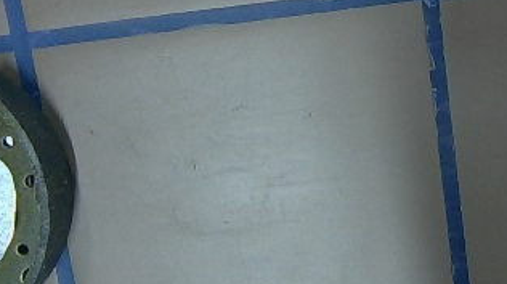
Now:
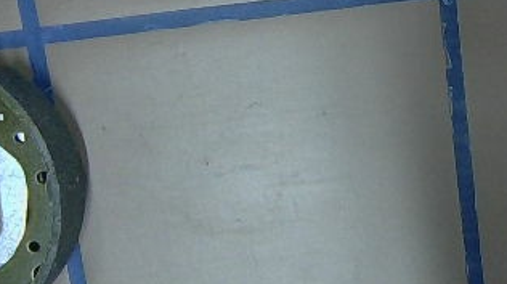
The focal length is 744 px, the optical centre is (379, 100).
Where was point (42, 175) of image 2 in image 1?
[30, 179]
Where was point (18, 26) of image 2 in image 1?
[5, 31]
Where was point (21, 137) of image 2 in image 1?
[9, 141]
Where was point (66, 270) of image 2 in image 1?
[55, 273]
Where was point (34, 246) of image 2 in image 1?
[23, 249]
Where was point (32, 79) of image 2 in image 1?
[20, 83]
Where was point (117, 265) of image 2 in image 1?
[106, 267]
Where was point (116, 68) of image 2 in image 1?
[103, 72]
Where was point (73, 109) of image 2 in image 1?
[60, 113]
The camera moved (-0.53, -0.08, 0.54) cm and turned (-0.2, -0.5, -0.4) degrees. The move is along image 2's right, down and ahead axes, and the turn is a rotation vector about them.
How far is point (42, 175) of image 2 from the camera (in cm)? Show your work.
In image 1: (30, 179)
Lens distortion: small
With the camera's turn undone = (30, 179) rotated by (0.2, 0.5, 0.4) degrees = (37, 174)
Parallax in x = 37 − 42 = -5 px, too small to triangulate
Depth by eye ≈ 43.0 cm
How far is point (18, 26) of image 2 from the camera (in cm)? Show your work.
In image 1: (5, 31)
Lens distortion: small
With the camera's turn undone = (5, 31) rotated by (0.2, 0.5, 0.4) degrees = (13, 26)
Parallax in x = 13 − 18 = -5 px, too small to triangulate
Depth by eye ≈ 43.1 cm
